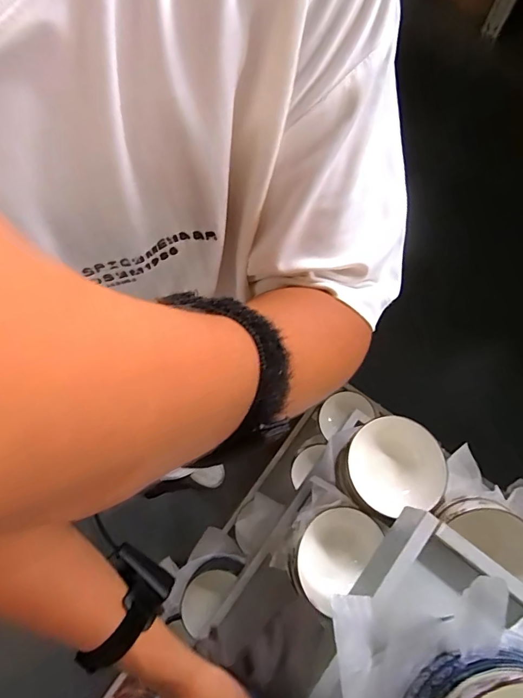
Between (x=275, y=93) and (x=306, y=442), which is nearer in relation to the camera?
(x=275, y=93)

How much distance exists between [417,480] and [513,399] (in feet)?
4.580

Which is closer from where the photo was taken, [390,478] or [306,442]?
[390,478]

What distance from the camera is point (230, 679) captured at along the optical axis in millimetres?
404

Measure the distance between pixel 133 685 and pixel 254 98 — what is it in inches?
56.01

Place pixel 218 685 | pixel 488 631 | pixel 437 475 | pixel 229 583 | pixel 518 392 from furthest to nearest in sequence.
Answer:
pixel 518 392
pixel 229 583
pixel 437 475
pixel 218 685
pixel 488 631

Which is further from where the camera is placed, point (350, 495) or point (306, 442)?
point (306, 442)

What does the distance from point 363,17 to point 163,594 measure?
48.2 cm

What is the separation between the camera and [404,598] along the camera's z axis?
0.467 meters

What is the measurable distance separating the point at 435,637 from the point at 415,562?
0.425ft

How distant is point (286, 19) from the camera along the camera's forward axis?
16.4 cm

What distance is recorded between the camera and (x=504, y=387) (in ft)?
6.312

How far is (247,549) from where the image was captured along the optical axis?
114.9 cm

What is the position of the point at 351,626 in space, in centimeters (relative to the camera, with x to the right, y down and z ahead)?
(7.8, 24.2, 37.3)

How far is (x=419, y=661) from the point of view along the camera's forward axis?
36.1cm

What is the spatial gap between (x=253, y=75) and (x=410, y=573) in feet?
1.663

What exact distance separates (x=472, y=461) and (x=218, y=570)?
2.088 feet

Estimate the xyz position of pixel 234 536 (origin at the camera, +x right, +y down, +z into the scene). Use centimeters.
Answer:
(-7.3, 51.2, 116.6)

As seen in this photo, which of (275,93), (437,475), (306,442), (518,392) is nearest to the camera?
(275,93)

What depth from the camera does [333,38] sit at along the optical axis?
0.602 feet

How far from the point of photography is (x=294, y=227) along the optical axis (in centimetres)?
22.6

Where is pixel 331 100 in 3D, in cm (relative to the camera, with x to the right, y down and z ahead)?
(3.2, -11.5, 19.8)

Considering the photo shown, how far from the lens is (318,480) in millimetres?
720
